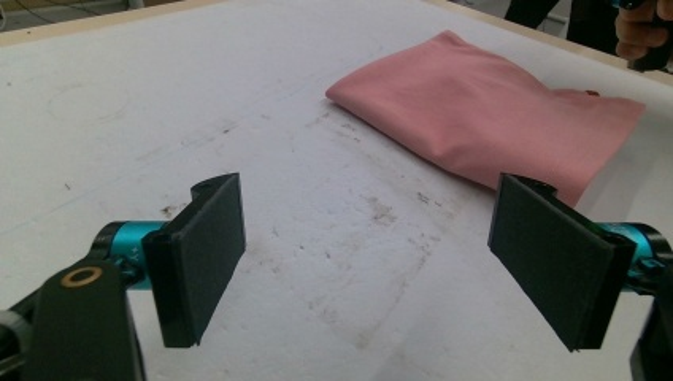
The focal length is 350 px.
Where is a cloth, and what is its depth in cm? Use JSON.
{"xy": [483, 111], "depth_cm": 24.8}
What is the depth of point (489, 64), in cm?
30.3
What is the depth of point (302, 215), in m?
0.19
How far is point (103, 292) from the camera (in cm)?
5.8
